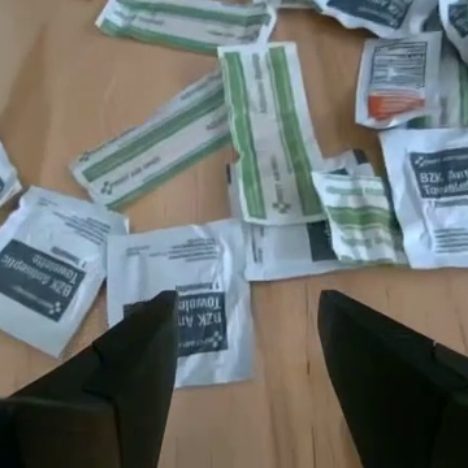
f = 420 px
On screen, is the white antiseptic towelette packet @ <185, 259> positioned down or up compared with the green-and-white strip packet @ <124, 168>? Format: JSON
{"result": "down"}
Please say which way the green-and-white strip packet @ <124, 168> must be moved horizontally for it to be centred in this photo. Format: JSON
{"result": "right"}
